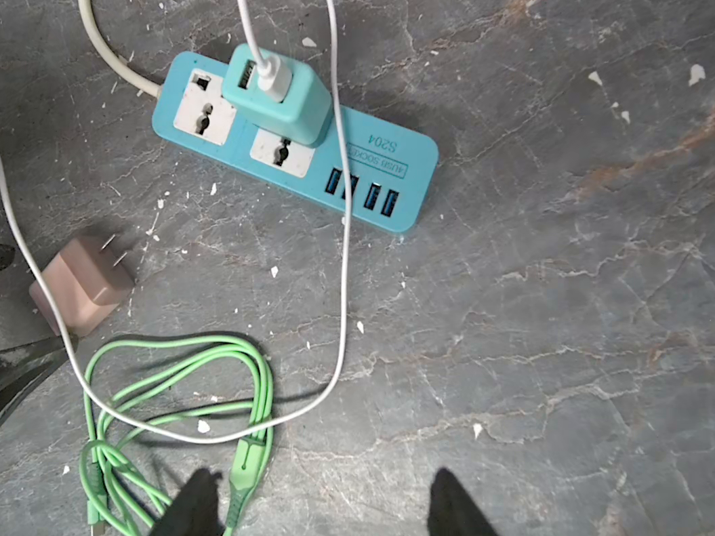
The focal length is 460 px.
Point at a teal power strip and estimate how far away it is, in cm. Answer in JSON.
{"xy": [196, 120], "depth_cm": 25.6}
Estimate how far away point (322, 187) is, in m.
0.239
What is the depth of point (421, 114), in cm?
26.2
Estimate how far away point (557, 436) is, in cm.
23.9
